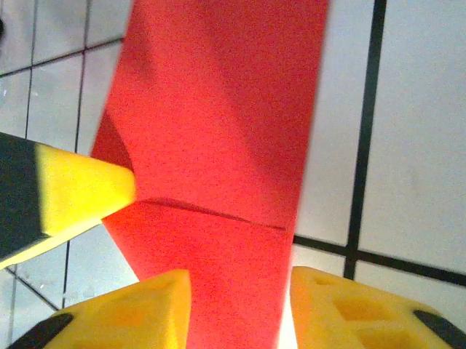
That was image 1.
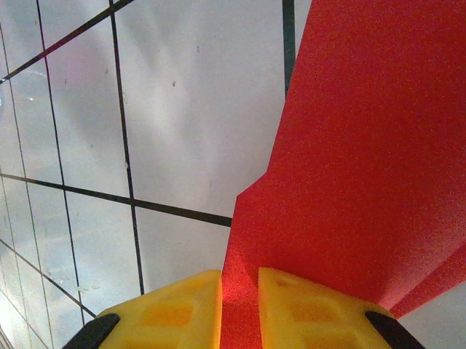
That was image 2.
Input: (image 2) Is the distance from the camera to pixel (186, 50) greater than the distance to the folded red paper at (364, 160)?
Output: yes
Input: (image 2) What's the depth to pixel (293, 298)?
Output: 7.0 cm or so.
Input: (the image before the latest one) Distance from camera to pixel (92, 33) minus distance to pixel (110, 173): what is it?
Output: Roughly 8.1 cm farther from the camera.
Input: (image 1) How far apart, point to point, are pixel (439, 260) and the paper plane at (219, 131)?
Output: Roughly 9.5 cm in a straight line.
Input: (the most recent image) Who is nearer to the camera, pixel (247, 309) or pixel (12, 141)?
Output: Closer: pixel (247, 309)
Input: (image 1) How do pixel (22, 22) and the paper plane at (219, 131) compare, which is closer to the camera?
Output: The paper plane at (219, 131) is the nearer one.
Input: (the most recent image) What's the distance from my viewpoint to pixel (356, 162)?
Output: Approximately 6.9 cm.
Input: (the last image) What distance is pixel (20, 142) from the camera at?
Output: Close to 28.0 cm.
